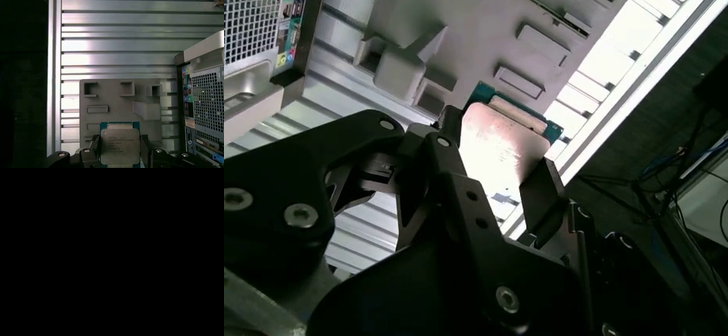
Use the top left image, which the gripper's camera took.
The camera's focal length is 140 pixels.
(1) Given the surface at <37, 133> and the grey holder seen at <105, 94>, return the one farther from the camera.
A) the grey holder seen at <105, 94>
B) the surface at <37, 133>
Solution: B
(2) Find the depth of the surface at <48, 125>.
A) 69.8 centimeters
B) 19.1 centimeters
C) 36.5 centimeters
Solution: C
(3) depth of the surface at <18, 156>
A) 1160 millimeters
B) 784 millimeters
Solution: A
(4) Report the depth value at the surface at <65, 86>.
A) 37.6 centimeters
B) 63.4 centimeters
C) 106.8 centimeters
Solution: A
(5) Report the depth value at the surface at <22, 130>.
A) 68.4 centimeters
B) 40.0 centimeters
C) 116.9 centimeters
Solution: C
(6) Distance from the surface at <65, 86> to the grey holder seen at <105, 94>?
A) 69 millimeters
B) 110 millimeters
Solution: B
